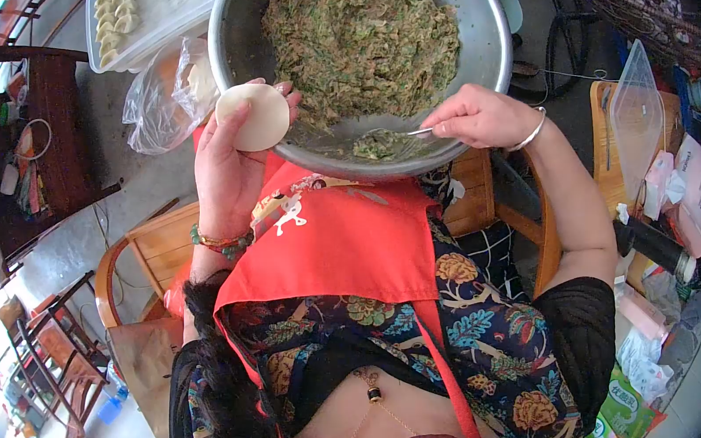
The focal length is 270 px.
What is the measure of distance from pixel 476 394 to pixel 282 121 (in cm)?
28.5

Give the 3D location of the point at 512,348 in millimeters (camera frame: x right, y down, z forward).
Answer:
(124, 97, 163)

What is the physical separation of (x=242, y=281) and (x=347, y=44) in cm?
32.9

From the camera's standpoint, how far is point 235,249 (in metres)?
0.271

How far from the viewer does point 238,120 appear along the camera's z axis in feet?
0.725

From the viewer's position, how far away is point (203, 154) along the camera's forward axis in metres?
0.219

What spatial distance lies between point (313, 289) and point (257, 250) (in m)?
0.083

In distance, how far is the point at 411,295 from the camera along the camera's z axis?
0.644 ft

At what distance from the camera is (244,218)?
27.0cm

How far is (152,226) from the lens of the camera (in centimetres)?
58.2

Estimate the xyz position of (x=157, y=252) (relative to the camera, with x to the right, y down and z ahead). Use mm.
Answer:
(-579, 101, 665)

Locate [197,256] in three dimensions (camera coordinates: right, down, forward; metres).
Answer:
(-0.174, 0.042, 0.274)

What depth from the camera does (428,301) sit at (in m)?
0.195

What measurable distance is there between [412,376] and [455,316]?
0.057m

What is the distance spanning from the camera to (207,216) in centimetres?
23.9

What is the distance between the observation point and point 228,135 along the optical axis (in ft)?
0.712

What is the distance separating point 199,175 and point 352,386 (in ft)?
0.723
